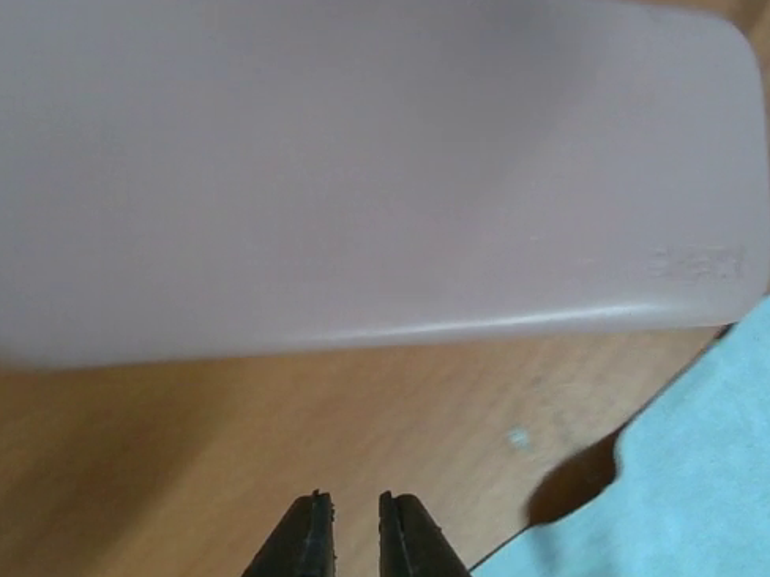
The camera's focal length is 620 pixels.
Prompt: how far is the hand from the light blue cloth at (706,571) at the finger tips
Report lengths in cm.
Response: 11.9 cm

